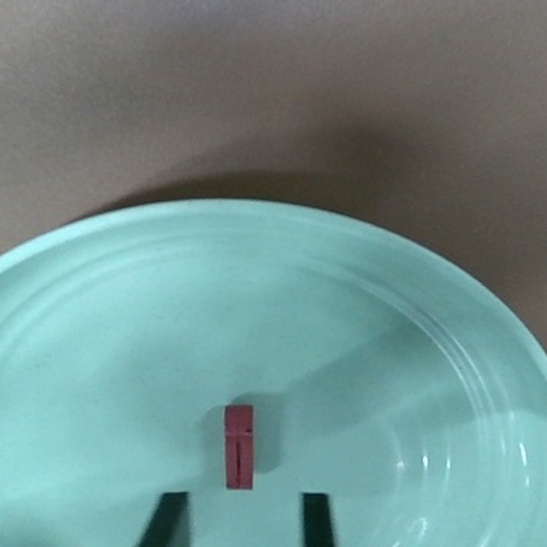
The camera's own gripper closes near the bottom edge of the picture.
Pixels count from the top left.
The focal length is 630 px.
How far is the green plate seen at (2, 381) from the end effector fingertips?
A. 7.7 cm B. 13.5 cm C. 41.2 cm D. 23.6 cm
A

